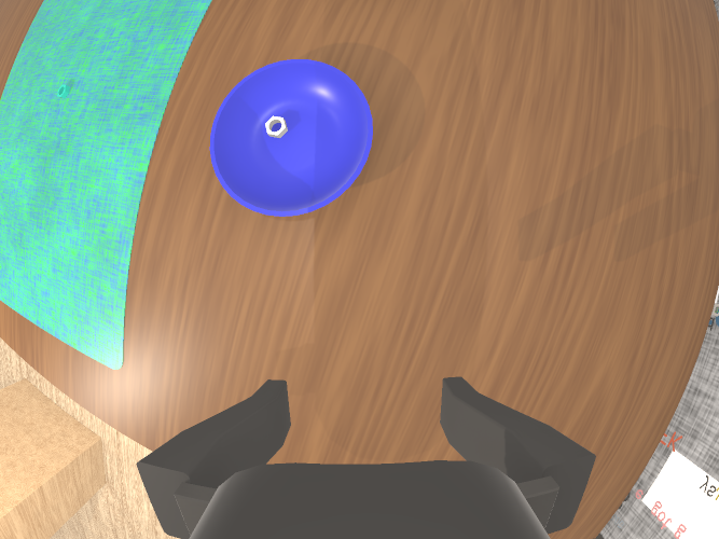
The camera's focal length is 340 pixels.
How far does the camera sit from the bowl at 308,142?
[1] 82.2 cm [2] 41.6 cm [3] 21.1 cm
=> [3] 21.1 cm
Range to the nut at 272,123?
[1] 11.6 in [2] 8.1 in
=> [2] 8.1 in
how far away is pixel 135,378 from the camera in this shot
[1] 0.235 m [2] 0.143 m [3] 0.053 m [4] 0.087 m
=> [1] 0.235 m
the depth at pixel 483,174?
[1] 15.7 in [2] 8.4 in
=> [2] 8.4 in
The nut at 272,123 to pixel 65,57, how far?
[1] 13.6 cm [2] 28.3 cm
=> [2] 28.3 cm
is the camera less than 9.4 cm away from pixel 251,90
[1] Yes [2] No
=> [2] No
